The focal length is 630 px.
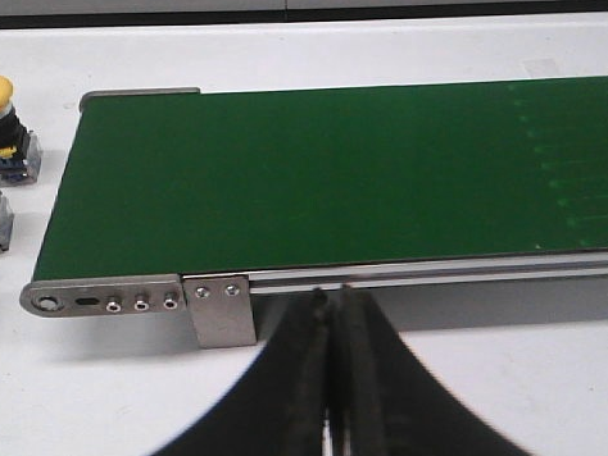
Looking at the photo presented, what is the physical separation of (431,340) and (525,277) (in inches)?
2.75

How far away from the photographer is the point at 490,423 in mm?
338

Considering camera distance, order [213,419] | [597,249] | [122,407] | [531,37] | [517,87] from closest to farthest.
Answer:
[213,419] → [597,249] → [122,407] → [517,87] → [531,37]

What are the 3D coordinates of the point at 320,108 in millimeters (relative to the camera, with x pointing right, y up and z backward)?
(11, 79, -411)

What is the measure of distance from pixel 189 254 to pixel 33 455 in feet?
0.43

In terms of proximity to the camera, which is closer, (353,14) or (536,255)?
(536,255)

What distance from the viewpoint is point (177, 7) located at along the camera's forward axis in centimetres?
59.2

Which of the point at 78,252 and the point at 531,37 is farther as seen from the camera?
the point at 531,37

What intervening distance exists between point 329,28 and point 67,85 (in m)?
0.24

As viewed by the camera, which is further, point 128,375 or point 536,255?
point 128,375

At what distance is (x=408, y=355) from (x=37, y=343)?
0.34 metres

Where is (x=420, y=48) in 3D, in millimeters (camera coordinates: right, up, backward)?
(107, 167, -571)

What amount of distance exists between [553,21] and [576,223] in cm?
33.5

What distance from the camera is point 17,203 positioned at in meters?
0.46

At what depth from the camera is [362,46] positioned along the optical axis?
1.874ft

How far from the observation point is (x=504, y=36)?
58.0 cm

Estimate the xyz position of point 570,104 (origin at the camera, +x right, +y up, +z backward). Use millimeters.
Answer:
(177, 82, -408)

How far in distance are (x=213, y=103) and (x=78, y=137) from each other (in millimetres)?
86

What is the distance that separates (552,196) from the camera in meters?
0.36

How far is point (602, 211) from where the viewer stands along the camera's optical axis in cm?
34.8

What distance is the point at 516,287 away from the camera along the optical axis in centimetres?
40.1

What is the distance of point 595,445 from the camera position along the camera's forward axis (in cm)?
33.6

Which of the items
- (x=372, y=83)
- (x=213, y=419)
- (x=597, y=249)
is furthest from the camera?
(x=372, y=83)
